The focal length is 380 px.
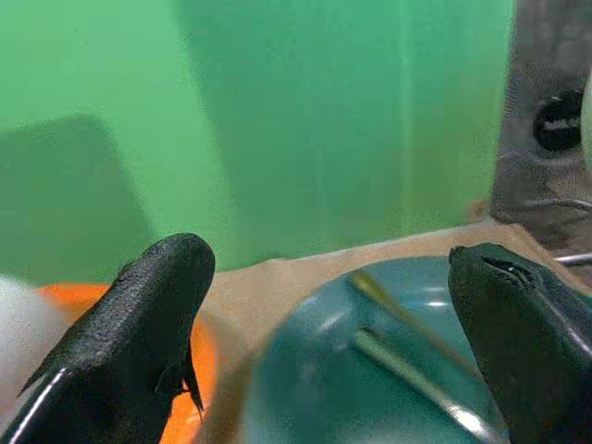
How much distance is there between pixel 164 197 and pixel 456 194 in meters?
0.273

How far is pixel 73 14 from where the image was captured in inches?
10.44

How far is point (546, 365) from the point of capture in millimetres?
64

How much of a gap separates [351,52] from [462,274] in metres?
0.243

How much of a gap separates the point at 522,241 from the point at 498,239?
2.0 cm

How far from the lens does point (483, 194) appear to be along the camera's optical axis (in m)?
0.365

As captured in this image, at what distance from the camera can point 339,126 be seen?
31.8 cm

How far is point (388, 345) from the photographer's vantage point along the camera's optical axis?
0.817 ft

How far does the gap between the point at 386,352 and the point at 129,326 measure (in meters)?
0.212

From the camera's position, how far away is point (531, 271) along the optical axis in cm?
7.5

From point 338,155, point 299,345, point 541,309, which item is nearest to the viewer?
point 541,309

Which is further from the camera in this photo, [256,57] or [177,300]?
[256,57]

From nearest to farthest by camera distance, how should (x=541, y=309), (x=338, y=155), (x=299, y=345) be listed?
(x=541, y=309), (x=299, y=345), (x=338, y=155)

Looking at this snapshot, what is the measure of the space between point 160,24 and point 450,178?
0.276 m

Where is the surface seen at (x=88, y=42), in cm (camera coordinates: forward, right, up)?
(27.4, -15.4, 13.2)

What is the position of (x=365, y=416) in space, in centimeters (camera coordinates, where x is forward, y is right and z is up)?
(21.4, 3.8, -11.1)

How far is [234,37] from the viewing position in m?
0.279

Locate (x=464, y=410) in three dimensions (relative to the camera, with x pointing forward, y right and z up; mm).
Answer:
(202, 89, -102)

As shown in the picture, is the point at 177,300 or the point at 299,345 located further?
the point at 299,345

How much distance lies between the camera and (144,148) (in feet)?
1.035

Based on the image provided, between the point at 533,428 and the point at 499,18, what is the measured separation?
0.310 meters

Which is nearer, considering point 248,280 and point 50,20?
point 50,20

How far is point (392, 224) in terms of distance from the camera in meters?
0.372
